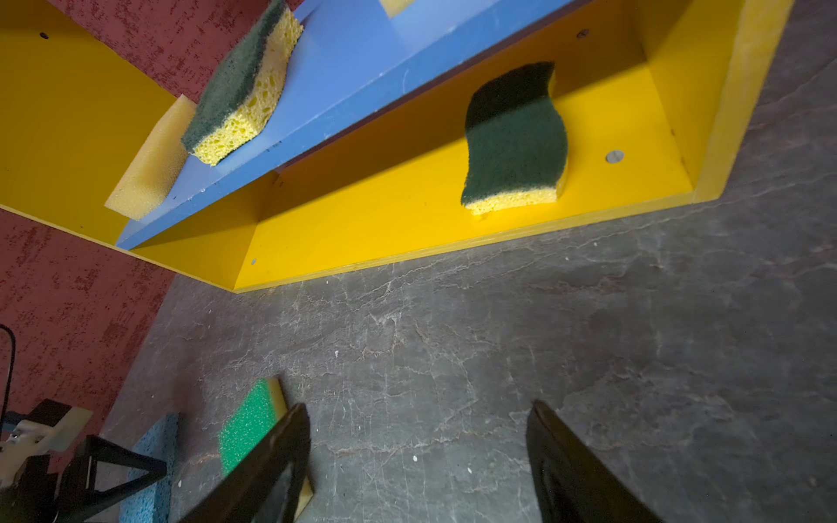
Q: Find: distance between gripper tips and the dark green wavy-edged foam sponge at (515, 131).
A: The fingertips are 19.0 centimetres from the dark green wavy-edged foam sponge at (515, 131).
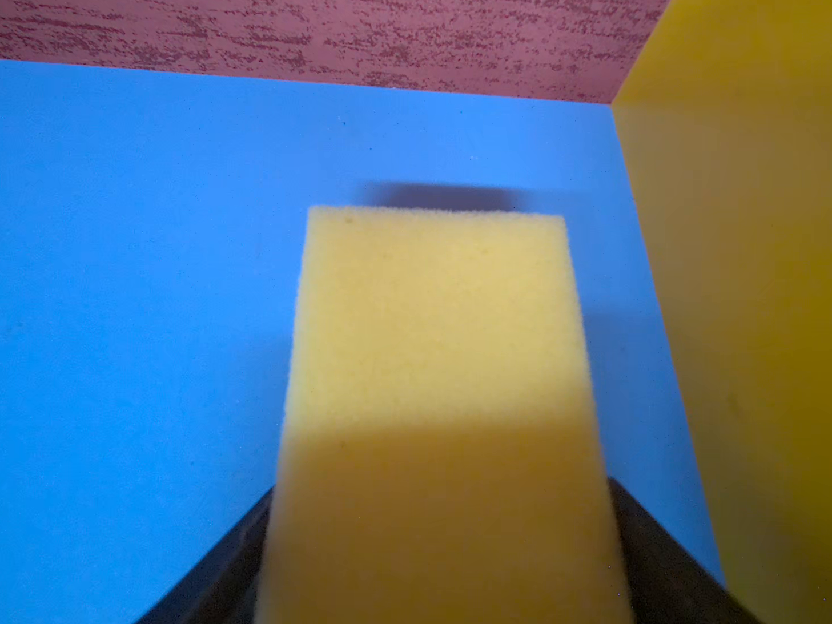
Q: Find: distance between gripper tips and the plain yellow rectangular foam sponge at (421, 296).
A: The fingertips are 4.9 centimetres from the plain yellow rectangular foam sponge.
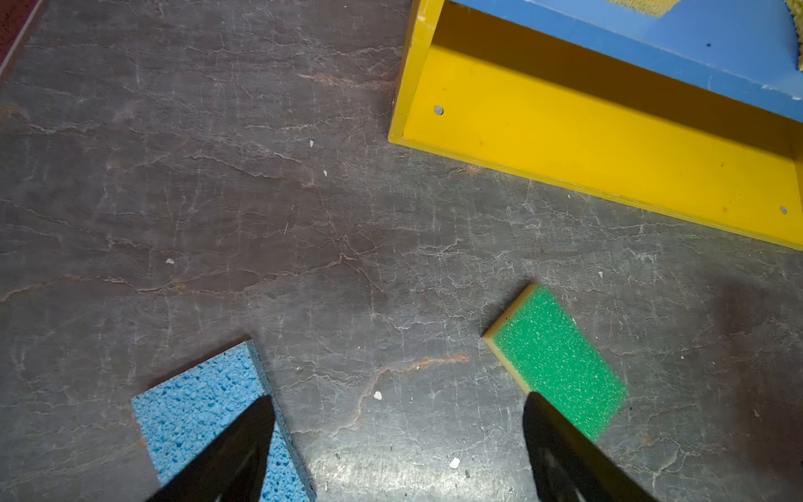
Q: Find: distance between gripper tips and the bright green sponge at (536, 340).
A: The fingertips are 18.5 centimetres from the bright green sponge at (536, 340).
